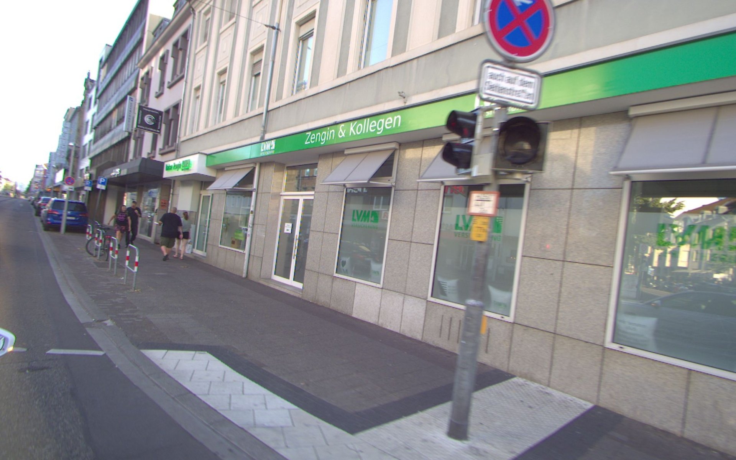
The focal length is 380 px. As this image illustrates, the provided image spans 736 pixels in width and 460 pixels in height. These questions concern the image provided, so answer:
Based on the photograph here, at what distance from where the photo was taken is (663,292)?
3.95 meters

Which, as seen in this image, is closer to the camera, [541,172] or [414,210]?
[541,172]

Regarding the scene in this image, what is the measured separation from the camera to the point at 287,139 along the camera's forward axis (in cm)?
914

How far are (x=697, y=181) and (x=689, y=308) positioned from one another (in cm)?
123

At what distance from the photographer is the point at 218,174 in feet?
44.1

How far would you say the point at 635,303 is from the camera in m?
4.11

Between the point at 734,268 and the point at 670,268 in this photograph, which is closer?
the point at 734,268

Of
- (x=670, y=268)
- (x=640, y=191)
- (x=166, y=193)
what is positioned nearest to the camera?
(x=670, y=268)

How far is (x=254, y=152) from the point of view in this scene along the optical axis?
10405 mm

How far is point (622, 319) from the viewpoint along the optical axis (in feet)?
13.8

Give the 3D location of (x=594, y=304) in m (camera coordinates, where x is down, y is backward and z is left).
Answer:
(0.71, -4.36, -2.59)

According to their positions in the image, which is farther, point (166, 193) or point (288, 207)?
point (166, 193)

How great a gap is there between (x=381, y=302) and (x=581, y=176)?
3769mm

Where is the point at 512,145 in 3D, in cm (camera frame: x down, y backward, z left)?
(-72, -298, -113)

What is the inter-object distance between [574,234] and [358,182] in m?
3.54

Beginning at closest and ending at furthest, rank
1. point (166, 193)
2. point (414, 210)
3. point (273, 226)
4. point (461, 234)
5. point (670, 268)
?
point (670, 268) → point (461, 234) → point (414, 210) → point (273, 226) → point (166, 193)

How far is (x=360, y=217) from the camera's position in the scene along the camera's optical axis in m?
7.57

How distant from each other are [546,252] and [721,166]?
193 centimetres

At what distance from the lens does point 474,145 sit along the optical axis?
3.21 m

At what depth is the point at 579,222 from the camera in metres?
4.57

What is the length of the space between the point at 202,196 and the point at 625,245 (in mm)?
14977

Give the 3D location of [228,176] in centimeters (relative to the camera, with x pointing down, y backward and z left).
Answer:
(-197, -1214, 452)

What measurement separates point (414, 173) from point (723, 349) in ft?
14.8
